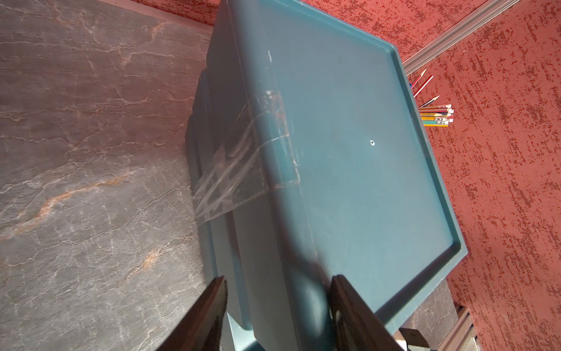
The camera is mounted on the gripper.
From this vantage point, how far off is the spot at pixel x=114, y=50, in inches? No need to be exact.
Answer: ~11 inches.
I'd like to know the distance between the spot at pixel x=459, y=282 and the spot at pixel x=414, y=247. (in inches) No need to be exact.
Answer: ~28 inches.
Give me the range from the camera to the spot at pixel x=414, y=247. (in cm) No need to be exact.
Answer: ~15 centimeters.
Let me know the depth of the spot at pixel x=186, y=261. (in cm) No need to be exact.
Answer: ~26 centimeters.
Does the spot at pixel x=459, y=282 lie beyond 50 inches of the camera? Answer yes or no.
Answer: No.
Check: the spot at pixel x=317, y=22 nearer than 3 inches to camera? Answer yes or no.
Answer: No.
